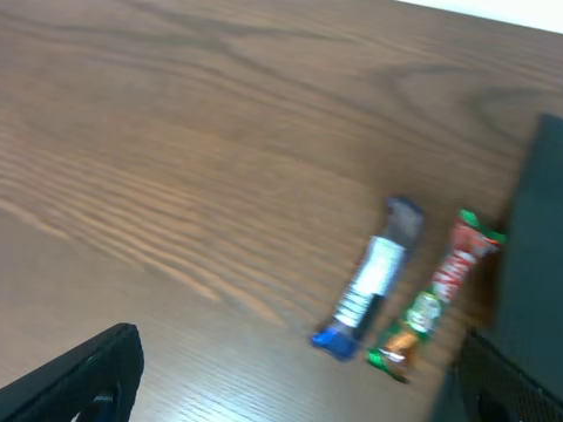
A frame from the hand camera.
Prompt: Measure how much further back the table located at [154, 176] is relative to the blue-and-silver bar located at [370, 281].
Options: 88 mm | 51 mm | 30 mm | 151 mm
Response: 88 mm

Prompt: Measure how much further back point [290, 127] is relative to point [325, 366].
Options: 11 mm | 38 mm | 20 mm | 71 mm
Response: 71 mm

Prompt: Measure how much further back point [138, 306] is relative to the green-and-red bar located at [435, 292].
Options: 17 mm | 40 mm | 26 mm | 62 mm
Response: 62 mm

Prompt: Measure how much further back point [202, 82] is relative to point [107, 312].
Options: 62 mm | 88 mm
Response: 62 mm

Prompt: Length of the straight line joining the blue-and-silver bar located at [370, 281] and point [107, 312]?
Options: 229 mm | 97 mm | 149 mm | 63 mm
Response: 229 mm

